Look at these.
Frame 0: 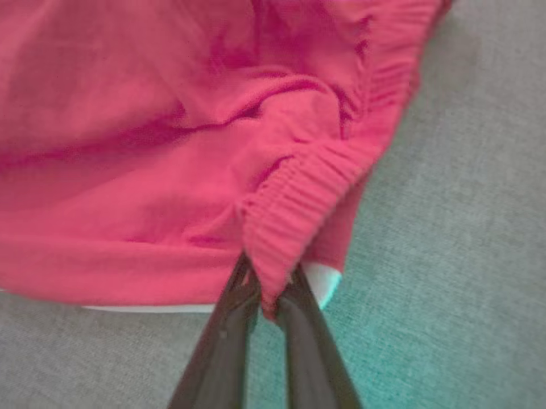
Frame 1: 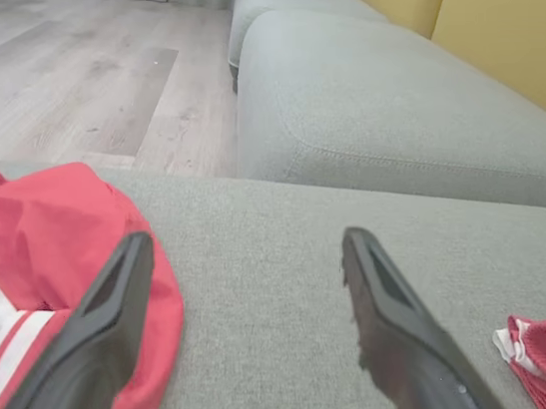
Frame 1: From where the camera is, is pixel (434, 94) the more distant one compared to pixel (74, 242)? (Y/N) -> Y
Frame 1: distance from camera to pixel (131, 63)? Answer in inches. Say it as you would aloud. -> seventy-nine inches
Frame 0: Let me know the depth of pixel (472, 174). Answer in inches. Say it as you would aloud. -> five inches
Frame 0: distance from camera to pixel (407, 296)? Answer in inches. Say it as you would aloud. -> four inches
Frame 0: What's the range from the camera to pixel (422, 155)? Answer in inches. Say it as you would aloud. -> five inches
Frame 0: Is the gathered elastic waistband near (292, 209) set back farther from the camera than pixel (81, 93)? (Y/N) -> N
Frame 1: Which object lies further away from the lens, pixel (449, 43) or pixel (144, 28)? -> pixel (144, 28)
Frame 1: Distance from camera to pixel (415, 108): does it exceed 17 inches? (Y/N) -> Y
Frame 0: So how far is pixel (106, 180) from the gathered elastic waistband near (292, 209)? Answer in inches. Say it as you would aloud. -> three inches
